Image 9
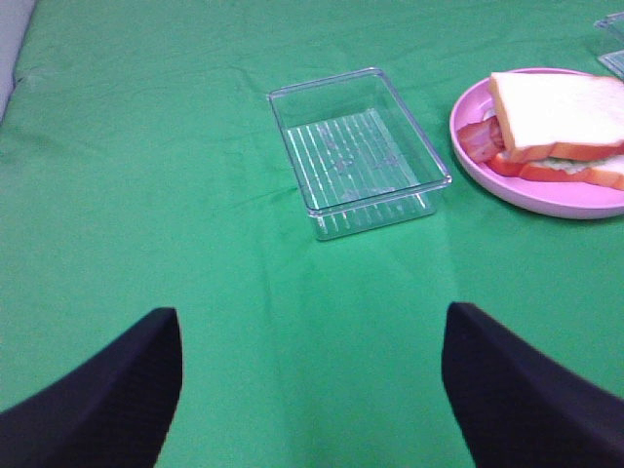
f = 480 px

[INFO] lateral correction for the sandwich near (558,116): right
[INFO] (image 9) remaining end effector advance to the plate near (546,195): 0.33 m
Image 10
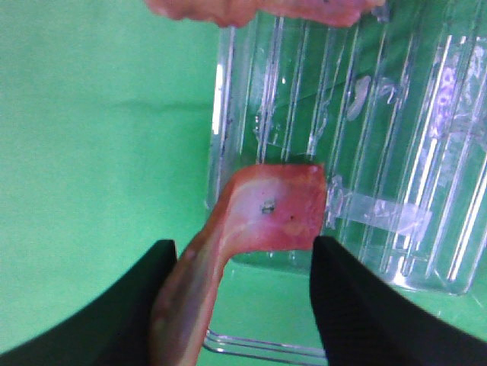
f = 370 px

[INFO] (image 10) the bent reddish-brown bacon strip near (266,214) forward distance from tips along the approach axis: 0.05 m
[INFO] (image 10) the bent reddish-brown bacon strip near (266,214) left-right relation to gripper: right
